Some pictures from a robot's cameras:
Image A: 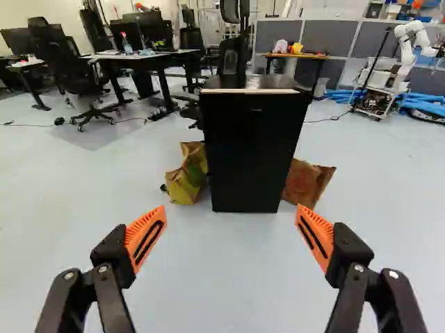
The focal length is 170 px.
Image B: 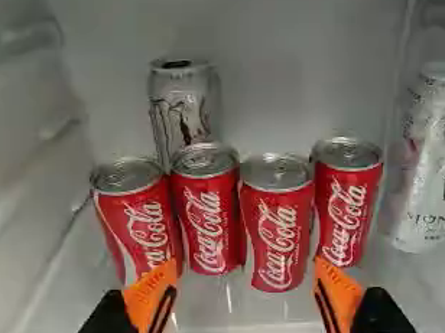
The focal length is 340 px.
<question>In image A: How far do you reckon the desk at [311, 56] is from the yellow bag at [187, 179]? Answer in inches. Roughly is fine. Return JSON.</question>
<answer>{"answer_in": 109}</answer>
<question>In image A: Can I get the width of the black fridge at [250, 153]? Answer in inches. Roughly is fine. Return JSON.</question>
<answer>{"answer_in": 17}</answer>
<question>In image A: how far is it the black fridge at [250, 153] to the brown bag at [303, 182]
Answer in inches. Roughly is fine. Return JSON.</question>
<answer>{"answer_in": 21}</answer>
